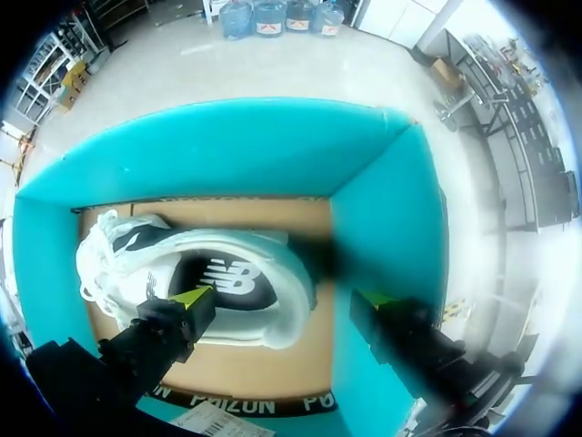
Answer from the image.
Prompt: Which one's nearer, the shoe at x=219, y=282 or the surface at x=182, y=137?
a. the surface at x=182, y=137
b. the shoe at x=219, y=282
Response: a

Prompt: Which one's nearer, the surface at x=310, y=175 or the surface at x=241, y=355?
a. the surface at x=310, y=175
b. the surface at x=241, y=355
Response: a

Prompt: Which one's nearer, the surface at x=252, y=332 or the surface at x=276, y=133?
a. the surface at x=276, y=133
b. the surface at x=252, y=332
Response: a

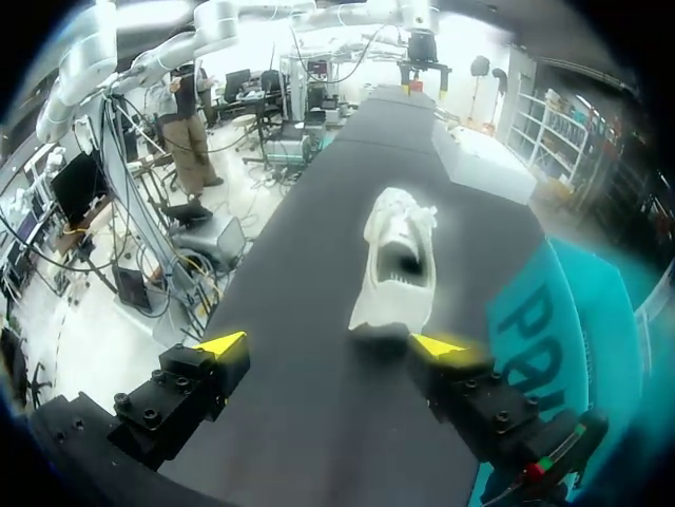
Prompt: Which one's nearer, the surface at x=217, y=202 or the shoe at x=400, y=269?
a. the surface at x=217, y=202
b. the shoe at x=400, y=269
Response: b

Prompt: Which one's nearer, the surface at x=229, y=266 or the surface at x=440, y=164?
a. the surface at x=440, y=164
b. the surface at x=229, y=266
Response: a

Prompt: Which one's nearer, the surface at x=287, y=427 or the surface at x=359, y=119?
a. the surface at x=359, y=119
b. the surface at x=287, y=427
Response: b

